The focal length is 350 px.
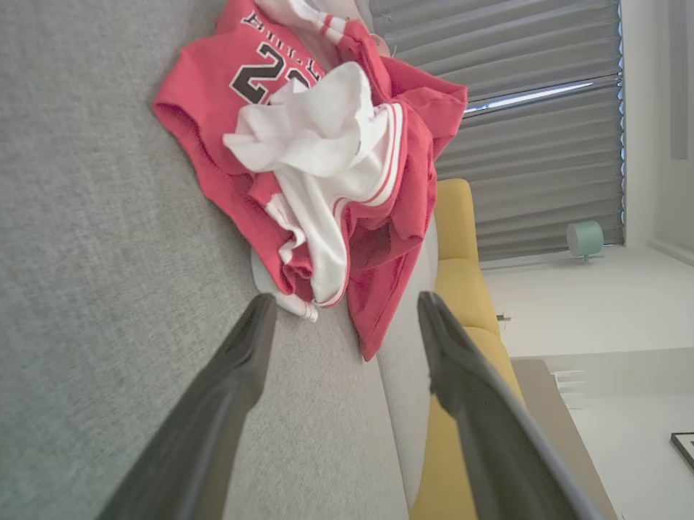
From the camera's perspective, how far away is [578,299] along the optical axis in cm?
242.9

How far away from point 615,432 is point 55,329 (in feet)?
7.131

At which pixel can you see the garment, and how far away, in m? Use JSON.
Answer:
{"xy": [316, 152], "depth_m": 0.150}

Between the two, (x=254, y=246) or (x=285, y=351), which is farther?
(x=285, y=351)

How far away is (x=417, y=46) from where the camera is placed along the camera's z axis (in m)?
3.273

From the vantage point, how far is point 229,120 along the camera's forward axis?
17.2 centimetres

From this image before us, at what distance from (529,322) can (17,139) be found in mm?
2525

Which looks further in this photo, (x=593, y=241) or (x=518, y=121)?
(x=518, y=121)

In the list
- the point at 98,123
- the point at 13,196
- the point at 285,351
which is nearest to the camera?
the point at 13,196

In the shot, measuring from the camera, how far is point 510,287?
283.6 centimetres

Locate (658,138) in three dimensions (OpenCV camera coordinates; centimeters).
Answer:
(265.7, -104.4, 297.3)

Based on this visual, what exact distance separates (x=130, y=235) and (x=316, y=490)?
0.194m

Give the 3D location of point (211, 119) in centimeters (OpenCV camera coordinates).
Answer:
(-6.2, -6.4, 16.3)

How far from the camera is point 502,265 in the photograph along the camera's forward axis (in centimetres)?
339.5

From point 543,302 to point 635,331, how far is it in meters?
0.625

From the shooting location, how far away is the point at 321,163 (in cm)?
14.9

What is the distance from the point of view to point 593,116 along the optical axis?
3.097 m

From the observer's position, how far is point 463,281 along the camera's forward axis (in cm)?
228.5
